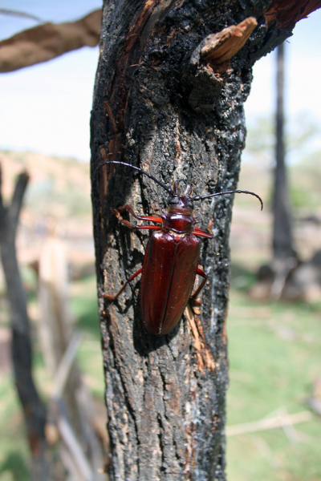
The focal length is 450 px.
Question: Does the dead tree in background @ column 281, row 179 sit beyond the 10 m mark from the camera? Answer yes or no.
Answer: No

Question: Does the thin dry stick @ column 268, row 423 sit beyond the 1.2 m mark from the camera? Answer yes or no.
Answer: Yes

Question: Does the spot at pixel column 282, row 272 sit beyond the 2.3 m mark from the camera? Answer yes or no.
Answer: Yes

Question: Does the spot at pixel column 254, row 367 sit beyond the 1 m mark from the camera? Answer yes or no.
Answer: Yes

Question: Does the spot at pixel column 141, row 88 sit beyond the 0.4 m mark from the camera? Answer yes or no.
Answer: Yes

